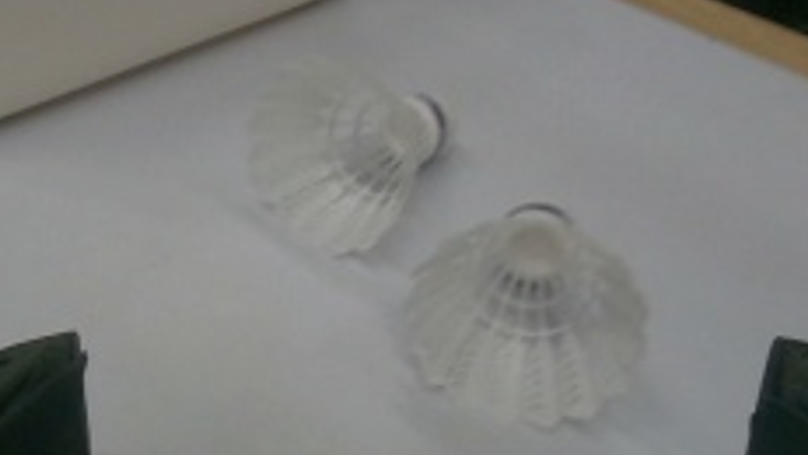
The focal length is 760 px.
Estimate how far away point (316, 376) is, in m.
0.228
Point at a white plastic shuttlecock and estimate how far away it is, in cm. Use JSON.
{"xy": [348, 138], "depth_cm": 27.1}
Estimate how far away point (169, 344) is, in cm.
23.1
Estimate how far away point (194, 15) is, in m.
0.320
